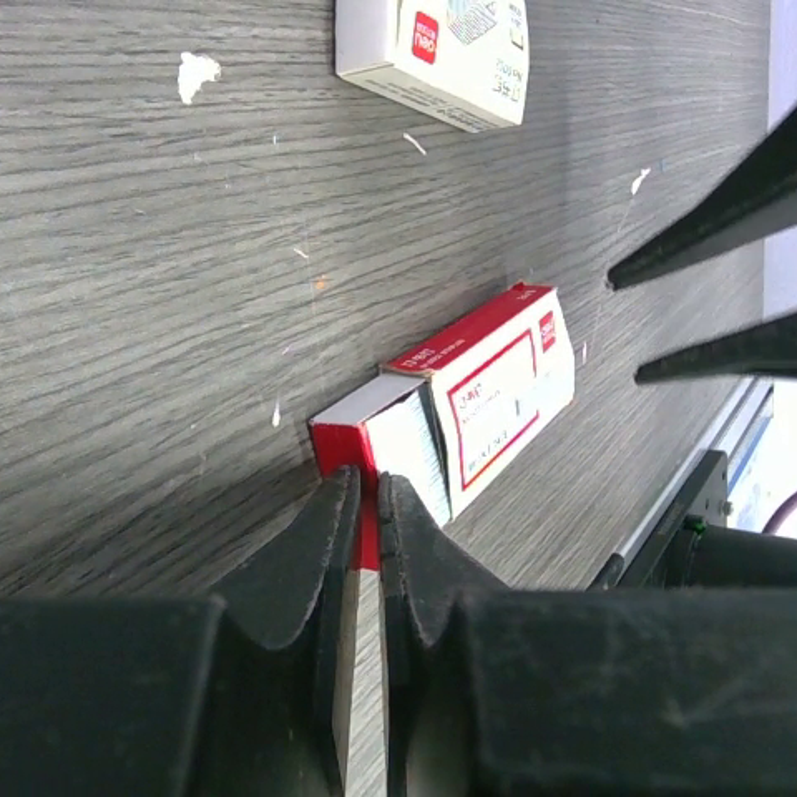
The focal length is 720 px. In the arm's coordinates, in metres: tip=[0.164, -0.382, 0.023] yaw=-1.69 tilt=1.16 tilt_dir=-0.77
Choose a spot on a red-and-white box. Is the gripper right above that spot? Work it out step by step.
Red-and-white box: pixel (442, 419)
Where the gripper would land: (327, 484)
Offset right in the image ≈ 0.020 m
Offset up in the image ≈ 0.013 m
Image right, in the arm's axes = (cos(yaw), sin(yaw)) = (cos(-1.69), sin(-1.69)) = (-0.119, -0.993)
Image up, in the arm's axes = (-sin(yaw), cos(yaw)) = (0.993, -0.119)
Move = offset right × image right + offset up × image up = 0.020 × (-0.119, -0.993) + 0.013 × (0.993, -0.119) = (0.011, -0.021) m
Target = tip + move = (0.164, -0.382) + (0.011, -0.021) = (0.175, -0.403) m
Distance to move = √(0.011² + (-0.021)²) = 0.024 m
Lined up (within 0.02 m)? 0.024 ≥ 0.02, so no
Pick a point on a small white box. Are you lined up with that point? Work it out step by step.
Small white box: pixel (432, 53)
Where the gripper would land: (327, 484)
Offset right in the image ≈ 0.009 m
Offset up in the image ≈ 0.089 m
Image right, in the arm's axes = (cos(yaw), sin(yaw)) = (cos(-1.69), sin(-1.69)) = (-0.119, -0.993)
Image up, in the arm's axes = (-sin(yaw), cos(yaw)) = (0.993, -0.119)
Move = offset right × image right + offset up × image up = 0.009 × (-0.119, -0.993) + 0.089 × (0.993, -0.119) = (0.087, -0.020) m
Target = tip + move = (0.164, -0.382) + (0.087, -0.020) = (0.251, -0.402) m
Distance to move = √(0.087² + (-0.020)²) = 0.089 m
Lined up (within 0.02 m)? 0.089 ≥ 0.02, so no
